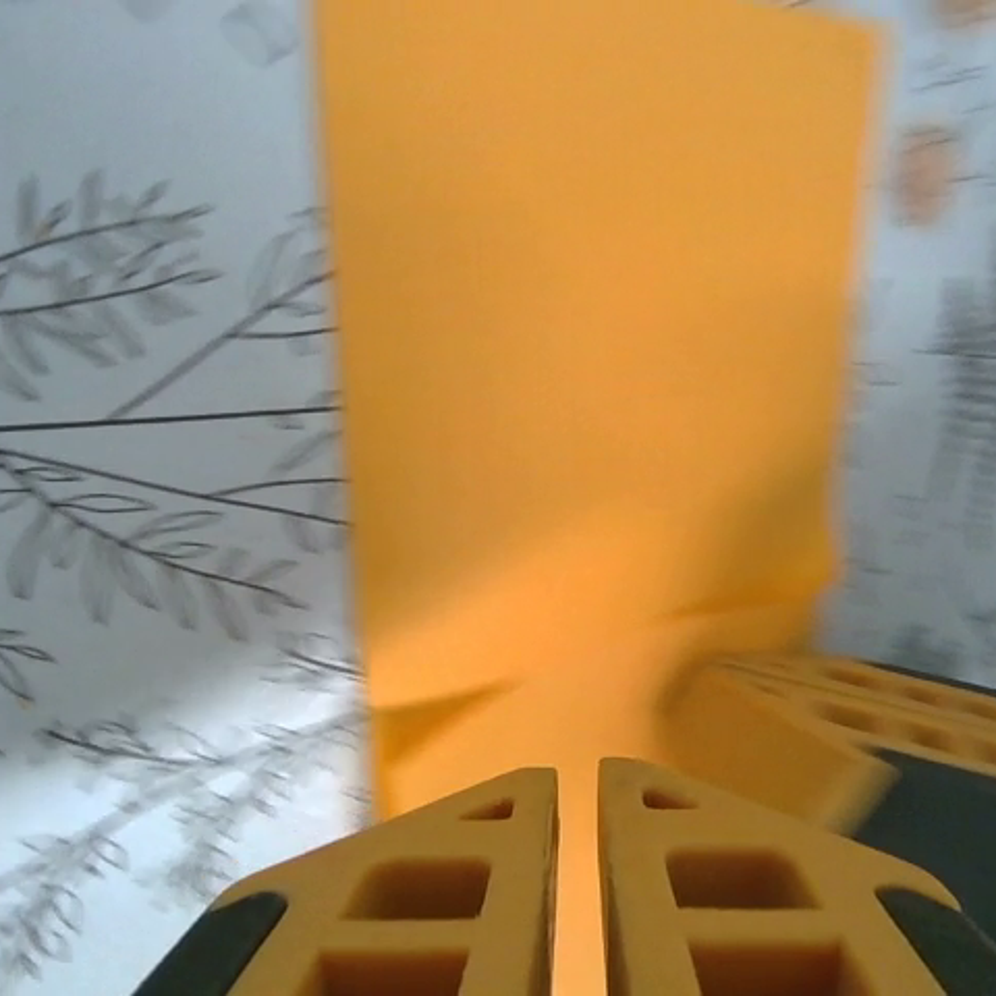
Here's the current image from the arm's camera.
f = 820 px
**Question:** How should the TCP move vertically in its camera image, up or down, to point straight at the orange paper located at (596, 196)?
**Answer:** Up

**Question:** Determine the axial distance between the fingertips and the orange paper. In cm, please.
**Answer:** About 5.3 cm

